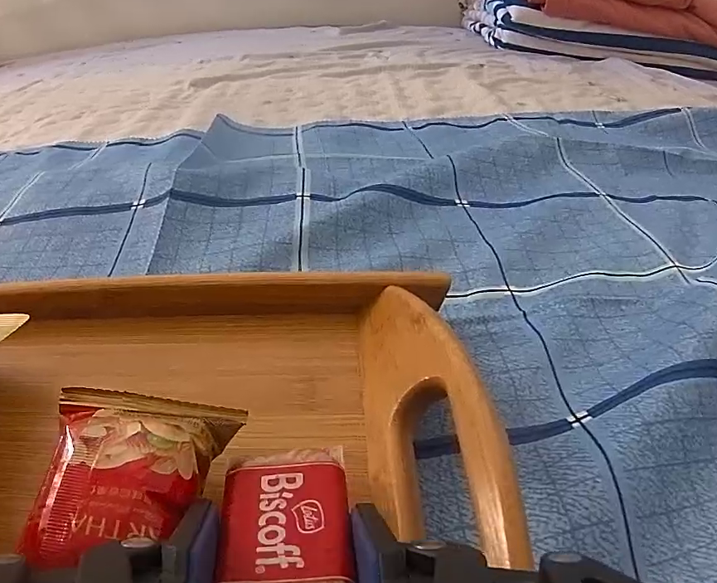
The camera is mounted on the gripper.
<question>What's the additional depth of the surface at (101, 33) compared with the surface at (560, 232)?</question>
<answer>0.925 m</answer>
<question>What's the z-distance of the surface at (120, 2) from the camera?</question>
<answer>1.251 m</answer>
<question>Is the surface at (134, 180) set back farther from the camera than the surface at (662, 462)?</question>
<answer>yes</answer>
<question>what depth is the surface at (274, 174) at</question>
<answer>0.402 m</answer>
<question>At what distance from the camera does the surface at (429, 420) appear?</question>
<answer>0.208 m</answer>
